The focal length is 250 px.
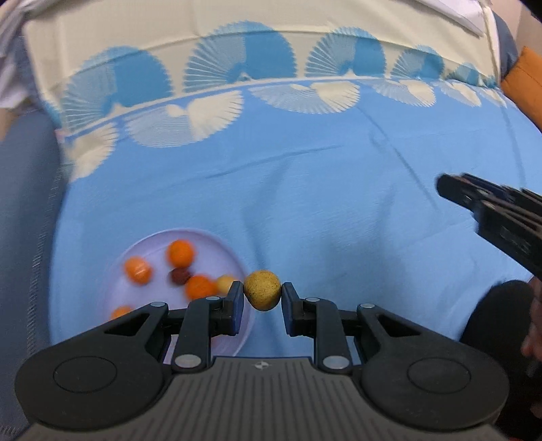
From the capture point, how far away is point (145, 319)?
0.275ft

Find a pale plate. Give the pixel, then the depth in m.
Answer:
(149,243), 0.310 m

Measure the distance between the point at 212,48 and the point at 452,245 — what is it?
1.959 ft

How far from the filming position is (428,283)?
278 millimetres

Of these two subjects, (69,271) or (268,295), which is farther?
(69,271)

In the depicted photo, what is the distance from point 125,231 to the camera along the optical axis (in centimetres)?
34.6

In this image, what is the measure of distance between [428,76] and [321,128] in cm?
58.6

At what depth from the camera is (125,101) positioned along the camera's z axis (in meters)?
0.448

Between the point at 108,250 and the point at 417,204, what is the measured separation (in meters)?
0.487

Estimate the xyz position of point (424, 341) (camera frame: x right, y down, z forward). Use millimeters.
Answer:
(50, 36, 61)

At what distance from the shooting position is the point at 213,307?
9.9 centimetres

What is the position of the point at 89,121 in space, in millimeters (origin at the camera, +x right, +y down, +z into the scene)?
(-394, -237, 432)

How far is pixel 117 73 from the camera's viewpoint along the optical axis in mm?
399

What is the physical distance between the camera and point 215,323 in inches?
3.72

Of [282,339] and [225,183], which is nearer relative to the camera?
[282,339]

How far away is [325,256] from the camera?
0.311m

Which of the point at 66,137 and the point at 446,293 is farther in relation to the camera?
the point at 66,137

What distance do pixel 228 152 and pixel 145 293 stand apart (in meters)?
0.273
